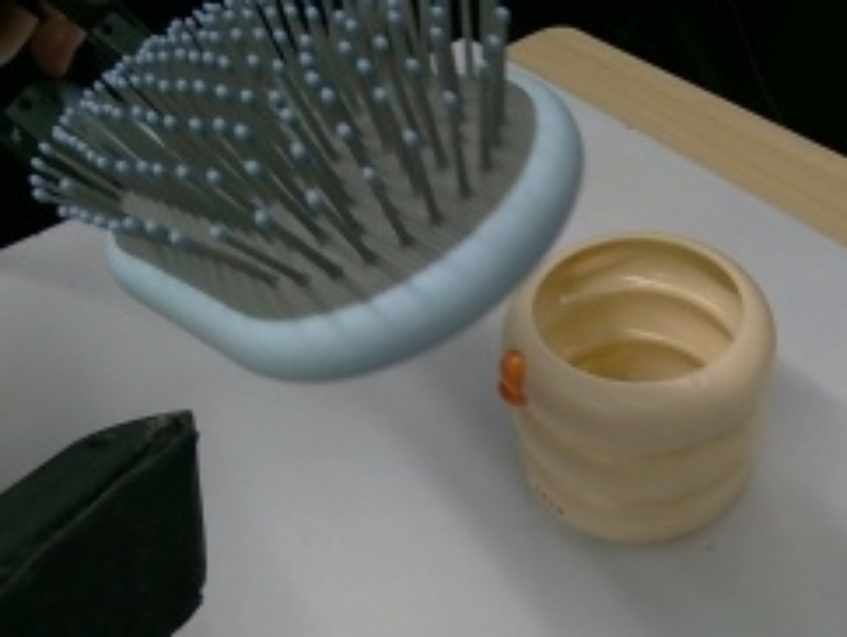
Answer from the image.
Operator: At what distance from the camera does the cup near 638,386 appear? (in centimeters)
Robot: roughly 26 cm
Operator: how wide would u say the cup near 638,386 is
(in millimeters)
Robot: roughly 95 mm
